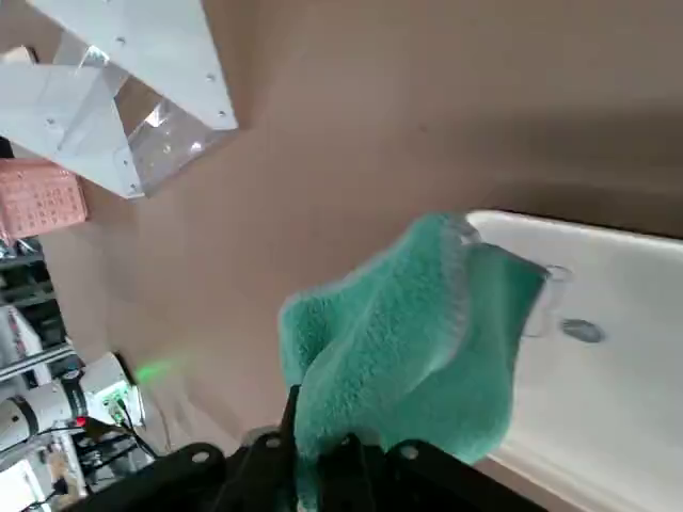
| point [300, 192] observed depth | 18.4 inches. |
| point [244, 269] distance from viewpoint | 23.2 inches. |
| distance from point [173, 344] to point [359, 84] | 27.6 inches. |
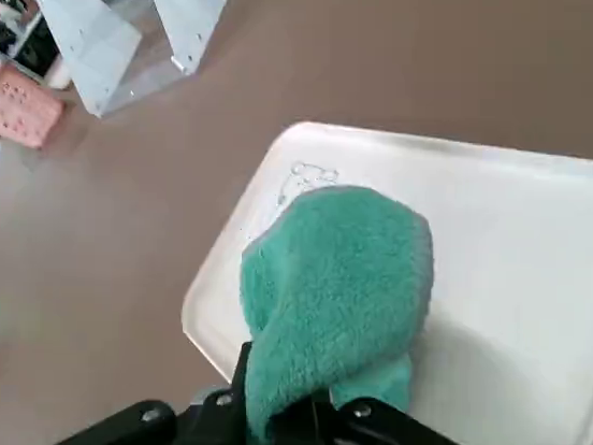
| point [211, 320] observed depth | 14.4 inches. |
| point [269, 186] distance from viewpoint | 15.5 inches. |
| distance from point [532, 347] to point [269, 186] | 10.1 inches. |
